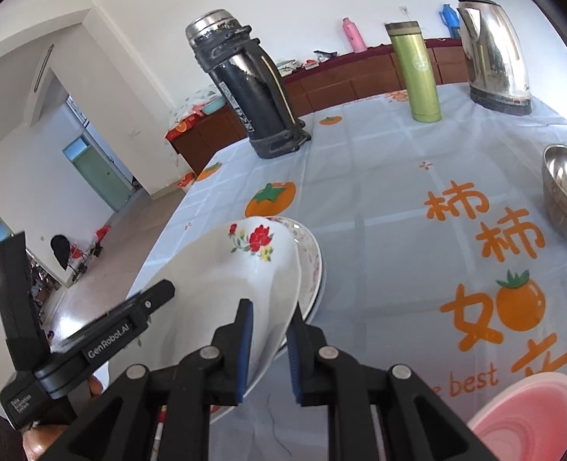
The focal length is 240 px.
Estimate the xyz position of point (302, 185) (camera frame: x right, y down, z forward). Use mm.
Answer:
(29, -67, 359)

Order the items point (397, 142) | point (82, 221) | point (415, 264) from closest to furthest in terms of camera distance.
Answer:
point (415, 264) → point (397, 142) → point (82, 221)

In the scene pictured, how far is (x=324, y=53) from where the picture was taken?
5.853 feet

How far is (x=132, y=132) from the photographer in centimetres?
282.9

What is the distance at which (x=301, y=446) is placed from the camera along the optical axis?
0.397 ft

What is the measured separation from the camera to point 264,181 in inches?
16.69

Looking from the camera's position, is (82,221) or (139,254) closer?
(139,254)

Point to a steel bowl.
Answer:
(566, 189)

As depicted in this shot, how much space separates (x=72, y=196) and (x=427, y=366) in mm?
5826

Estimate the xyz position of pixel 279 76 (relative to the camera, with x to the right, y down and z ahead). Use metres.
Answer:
(-0.002, -0.278, 0.370)

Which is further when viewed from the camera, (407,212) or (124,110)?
(124,110)

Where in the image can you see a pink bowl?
[529,422]

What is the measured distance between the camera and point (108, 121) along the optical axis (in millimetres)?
2691

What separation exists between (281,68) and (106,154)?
5.228 metres

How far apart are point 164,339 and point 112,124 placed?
3.940 m

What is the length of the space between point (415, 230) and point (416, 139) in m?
0.197

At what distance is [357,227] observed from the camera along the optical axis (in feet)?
0.829

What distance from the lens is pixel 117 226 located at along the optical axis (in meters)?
4.080

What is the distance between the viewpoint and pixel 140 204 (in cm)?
415.0
